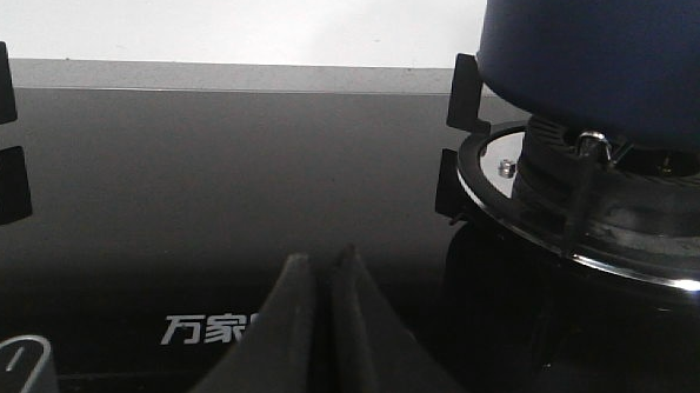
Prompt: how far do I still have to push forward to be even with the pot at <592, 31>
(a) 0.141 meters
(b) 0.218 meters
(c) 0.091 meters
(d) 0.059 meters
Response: (a)

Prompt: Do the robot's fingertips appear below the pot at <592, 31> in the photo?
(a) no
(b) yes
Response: (b)

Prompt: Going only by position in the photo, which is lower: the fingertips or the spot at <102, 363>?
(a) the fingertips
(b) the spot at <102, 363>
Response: (b)

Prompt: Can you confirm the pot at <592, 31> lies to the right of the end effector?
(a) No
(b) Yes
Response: (b)

